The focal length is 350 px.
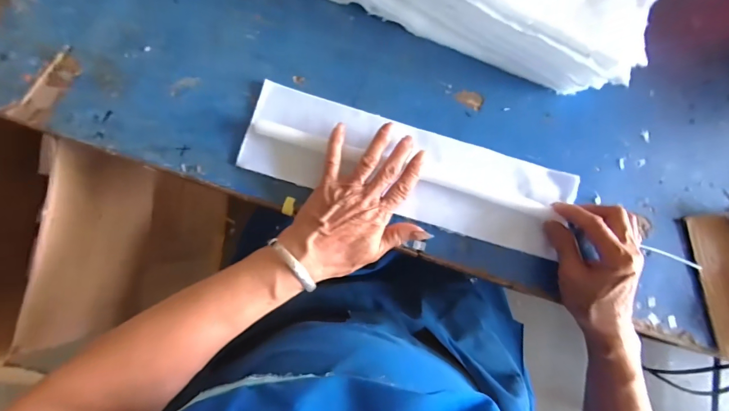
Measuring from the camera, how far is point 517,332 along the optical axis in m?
0.468

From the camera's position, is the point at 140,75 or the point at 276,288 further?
the point at 140,75

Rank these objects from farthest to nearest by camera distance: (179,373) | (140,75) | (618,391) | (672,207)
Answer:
(672,207), (140,75), (618,391), (179,373)

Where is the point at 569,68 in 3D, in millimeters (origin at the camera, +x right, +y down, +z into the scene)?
(201, -134, 339)

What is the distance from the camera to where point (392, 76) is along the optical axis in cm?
36.6

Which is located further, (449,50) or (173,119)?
(449,50)

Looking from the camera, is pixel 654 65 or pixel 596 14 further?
pixel 654 65

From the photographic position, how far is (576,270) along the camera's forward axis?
31.9 centimetres

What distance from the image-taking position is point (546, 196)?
0.358 meters

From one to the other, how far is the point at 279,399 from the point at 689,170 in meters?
0.481

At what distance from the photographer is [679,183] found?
1.256 ft

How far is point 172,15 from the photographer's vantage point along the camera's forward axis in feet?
1.141

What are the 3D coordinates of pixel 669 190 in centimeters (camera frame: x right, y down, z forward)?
(33.8, -1.6, 38.3)

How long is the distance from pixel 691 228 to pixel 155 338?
0.527 meters

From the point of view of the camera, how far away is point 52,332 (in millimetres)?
363

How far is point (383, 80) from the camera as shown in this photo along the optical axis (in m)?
0.365

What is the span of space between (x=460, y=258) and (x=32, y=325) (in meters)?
0.430

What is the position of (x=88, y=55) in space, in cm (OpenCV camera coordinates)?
(-26.6, -14.4, 33.4)

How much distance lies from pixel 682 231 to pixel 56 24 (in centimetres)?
67.5

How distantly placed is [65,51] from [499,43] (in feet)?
1.395

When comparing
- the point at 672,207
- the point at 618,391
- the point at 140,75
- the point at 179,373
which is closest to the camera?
the point at 179,373

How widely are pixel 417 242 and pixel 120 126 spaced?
0.998ft

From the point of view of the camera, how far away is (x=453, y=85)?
374mm
